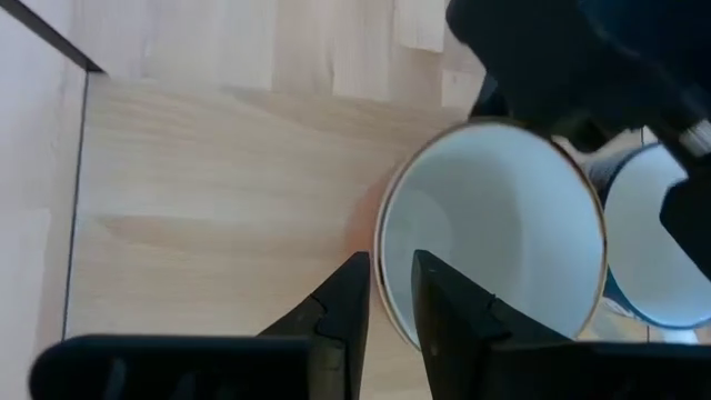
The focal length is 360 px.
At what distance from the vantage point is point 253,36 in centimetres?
27.8

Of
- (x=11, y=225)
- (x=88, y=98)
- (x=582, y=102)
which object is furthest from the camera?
(x=11, y=225)

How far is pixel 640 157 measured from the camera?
16.2 centimetres

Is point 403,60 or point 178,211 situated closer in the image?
point 178,211

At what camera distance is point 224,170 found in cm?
22.7

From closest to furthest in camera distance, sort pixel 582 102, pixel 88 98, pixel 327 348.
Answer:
pixel 327 348 → pixel 582 102 → pixel 88 98

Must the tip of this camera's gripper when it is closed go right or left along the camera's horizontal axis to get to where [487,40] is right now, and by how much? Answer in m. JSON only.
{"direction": "right", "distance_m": 0.025}

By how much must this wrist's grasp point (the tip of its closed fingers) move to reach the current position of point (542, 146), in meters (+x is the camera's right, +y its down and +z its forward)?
(0.069, -0.044, 0.044)

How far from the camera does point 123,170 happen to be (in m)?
0.214

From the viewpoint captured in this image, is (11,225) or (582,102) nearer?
(582,102)

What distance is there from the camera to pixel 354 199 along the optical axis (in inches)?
9.59

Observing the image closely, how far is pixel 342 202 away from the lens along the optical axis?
24.2 cm

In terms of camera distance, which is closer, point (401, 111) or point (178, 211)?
point (178, 211)

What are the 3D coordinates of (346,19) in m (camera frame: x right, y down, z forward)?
(-0.010, -0.151, 0.294)

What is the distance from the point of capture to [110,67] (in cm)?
25.5

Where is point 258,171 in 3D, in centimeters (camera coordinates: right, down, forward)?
(-6.5, -2.1, 23.2)

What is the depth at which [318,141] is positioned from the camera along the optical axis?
242 millimetres

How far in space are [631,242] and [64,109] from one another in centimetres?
34.9

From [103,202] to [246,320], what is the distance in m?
0.109

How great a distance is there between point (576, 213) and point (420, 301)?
11.2 centimetres

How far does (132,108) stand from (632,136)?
1.220 ft

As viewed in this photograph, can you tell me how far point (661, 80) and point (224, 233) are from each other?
214mm

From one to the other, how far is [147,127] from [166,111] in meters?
0.015

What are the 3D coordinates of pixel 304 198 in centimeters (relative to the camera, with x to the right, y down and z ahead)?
(-3.5, -0.4, 23.7)

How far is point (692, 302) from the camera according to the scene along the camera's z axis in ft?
0.530

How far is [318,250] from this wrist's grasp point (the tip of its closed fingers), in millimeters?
131

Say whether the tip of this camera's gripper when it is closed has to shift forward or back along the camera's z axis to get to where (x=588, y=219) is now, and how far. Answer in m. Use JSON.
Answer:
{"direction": "forward", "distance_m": 0.049}
